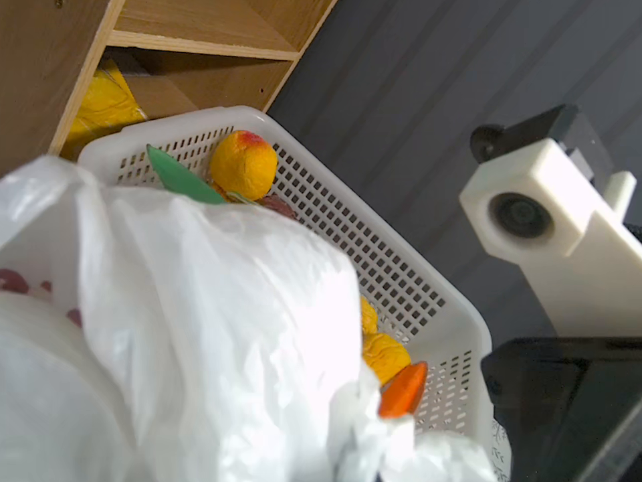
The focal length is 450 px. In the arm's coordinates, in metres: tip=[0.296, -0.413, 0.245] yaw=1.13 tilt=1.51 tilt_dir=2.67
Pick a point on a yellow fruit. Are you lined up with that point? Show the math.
Yellow fruit: at (241, 167)
Going straight down, the gripper lands at: (302, 456)
Gap right in the image ≈ 0.009 m, after correcting for the viewing angle (in raw pixels, the point is left of the landing spot)
Gap up in the image ≈ 0.334 m
Image right, in the arm's axes = (cos(yaw), sin(yaw)) = (cos(1.13), sin(1.13)) = (0.427, 0.904)
Image up, in the arm's axes = (-sin(yaw), cos(yaw)) = (-0.904, 0.427)
Move = gap right · image right + gap up · image up = 0.009 · (0.427, 0.904) + 0.334 · (-0.904, 0.427) = (-0.298, 0.151) m
Goal = tip + move = (0.296, -0.413) + (-0.298, 0.151) = (-0.002, -0.262) m
Length of the move = √((-0.298)² + 0.151²) = 0.334 m
Lined up (within 0.02 m)? 0.334 ≥ 0.02, so no
